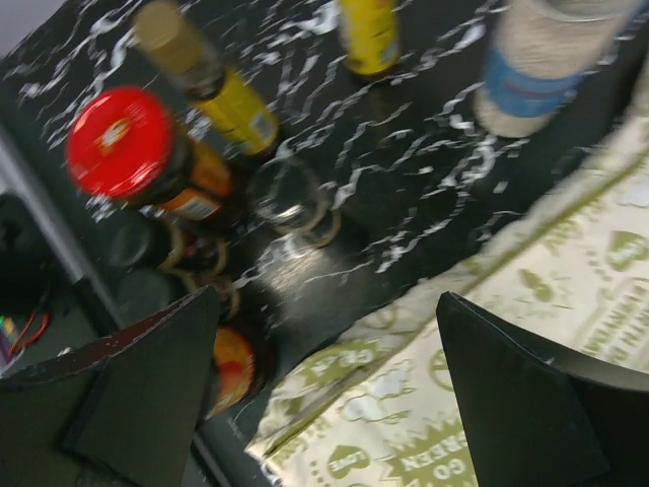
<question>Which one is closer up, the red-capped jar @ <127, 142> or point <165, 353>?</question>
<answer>Point <165, 353>.</answer>
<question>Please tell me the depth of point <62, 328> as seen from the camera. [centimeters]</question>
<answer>36.3 cm.</answer>
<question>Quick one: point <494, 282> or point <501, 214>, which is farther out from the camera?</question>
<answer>Point <501, 214>.</answer>
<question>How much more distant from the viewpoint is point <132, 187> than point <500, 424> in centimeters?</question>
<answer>13.1 cm.</answer>
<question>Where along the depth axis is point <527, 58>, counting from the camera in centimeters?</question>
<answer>22.0 cm.</answer>
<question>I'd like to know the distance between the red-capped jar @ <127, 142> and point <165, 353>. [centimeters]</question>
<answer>16.6 cm.</answer>
